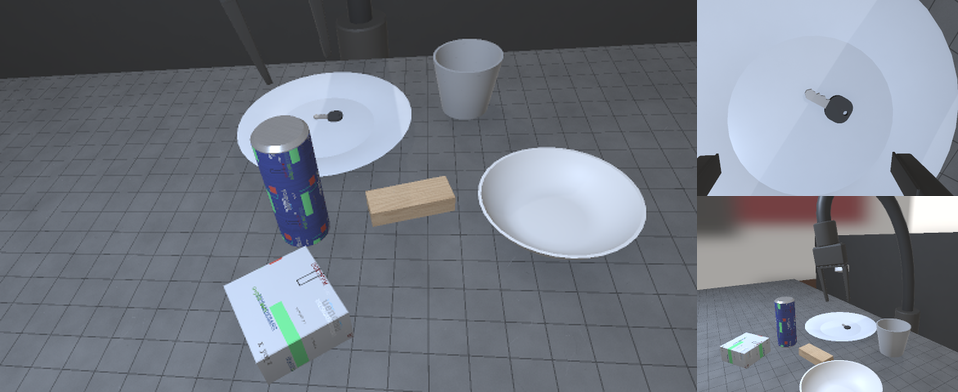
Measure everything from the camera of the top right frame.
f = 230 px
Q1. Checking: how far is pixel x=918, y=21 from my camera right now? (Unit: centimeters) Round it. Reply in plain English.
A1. The range from the camera to pixel x=918, y=21 is 17 centimeters.

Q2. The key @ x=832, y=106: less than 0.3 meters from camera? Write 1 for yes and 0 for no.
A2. 1

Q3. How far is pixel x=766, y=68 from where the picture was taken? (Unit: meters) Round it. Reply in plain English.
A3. The z-distance from the camera to pixel x=766, y=68 is 0.17 meters.

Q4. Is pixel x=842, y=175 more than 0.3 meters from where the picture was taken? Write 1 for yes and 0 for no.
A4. 0

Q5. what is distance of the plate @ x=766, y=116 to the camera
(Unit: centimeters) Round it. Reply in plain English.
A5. Measured from the camera, the plate @ x=766, y=116 is 17 centimeters away.

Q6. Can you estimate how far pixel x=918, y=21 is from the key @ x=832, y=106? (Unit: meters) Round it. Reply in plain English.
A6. The distance from the key @ x=832, y=106 to pixel x=918, y=21 is 0.09 meters.

